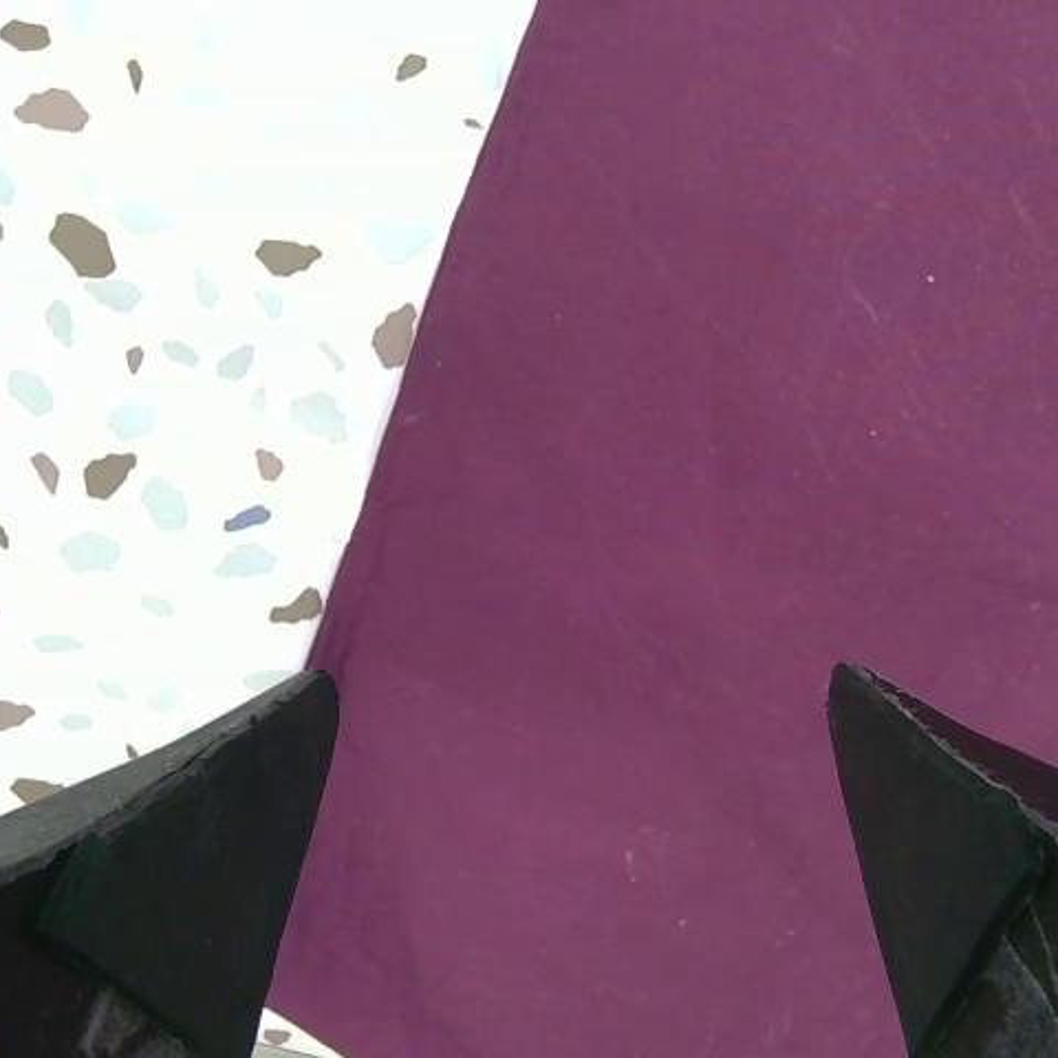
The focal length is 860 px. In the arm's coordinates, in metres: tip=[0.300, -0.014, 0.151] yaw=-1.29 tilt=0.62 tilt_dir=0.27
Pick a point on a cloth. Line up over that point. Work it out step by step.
Cloth: at (776, 402)
Spot straight below the gripper: (597, 520)
Error right in the picture ≈ 0.058 m
Error up in the picture ≈ 0.038 m
Picture right, in the arm's axes = (cos(yaw), sin(yaw)) = (cos(-1.29), sin(-1.29)) = (0.277, -0.961)
Picture up, in the arm's axes = (-sin(yaw), cos(yaw)) = (0.961, 0.277)
Move = error right · picture right + error up · picture up = 0.058 · (0.277, -0.961) + 0.038 · (0.961, 0.277) = (0.053, -0.045) m
Goal = tip + move = (0.300, -0.014) + (0.053, -0.045) = (0.353, -0.059) m
Length of the move = √(0.053² + (-0.045)²) = 0.070 m
Lined up before moving (within 0.02 m)? 0.070 ≥ 0.02, so no
